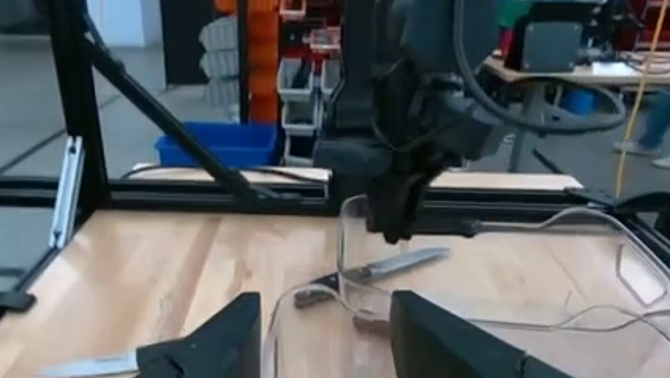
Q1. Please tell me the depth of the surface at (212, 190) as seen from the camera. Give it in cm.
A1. around 73.8 cm

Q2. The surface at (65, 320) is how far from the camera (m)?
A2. around 0.476 m

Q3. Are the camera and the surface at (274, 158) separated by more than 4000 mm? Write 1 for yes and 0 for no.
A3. 0

